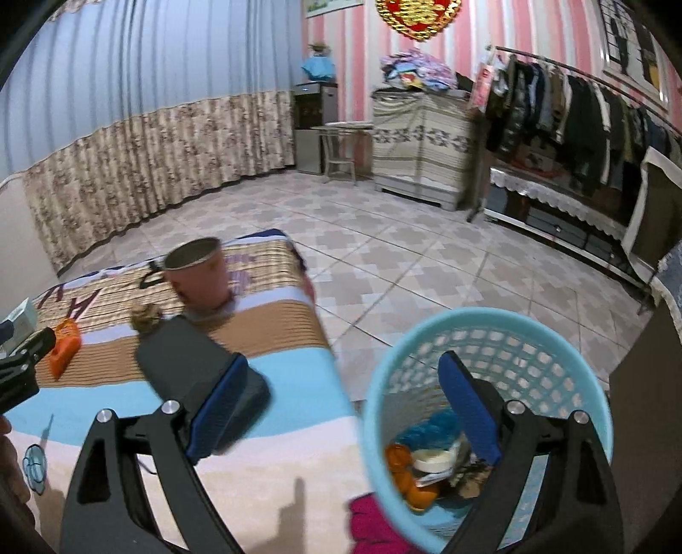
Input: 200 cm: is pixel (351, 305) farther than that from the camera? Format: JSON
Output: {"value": false}
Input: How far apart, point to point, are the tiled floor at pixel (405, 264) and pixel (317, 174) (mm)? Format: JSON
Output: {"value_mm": 1816}
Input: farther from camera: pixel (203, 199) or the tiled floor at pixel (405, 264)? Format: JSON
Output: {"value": "pixel (203, 199)"}
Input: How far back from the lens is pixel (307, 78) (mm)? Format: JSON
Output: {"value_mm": 2226}
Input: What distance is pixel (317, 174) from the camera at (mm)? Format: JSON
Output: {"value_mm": 2603}
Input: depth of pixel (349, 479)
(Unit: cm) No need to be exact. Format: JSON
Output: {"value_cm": 14}
